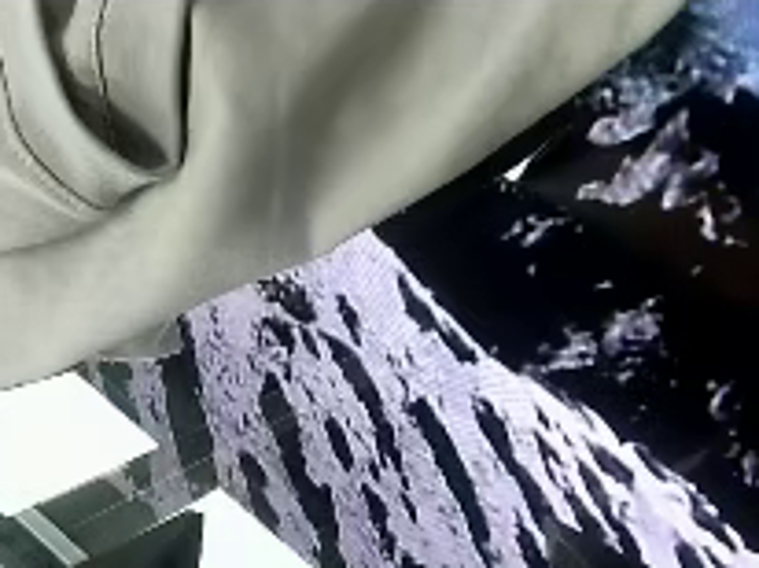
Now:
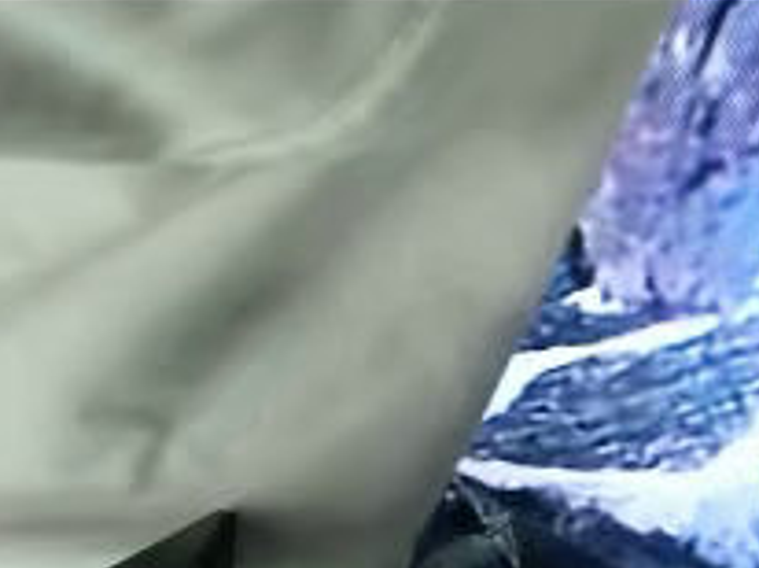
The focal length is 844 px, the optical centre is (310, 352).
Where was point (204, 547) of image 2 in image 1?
on the gripper
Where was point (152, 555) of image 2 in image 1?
on the gripper
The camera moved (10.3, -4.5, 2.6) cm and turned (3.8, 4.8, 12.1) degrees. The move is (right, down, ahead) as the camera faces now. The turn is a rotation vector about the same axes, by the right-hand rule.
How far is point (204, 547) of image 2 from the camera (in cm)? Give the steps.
Same point in image 1: it moves with the camera, so can't triangulate
Estimated depth ≈ 13.5 cm
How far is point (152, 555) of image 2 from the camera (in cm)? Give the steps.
Same point in image 1: it moves with the camera, so can't triangulate
Estimated depth ≈ 13.0 cm
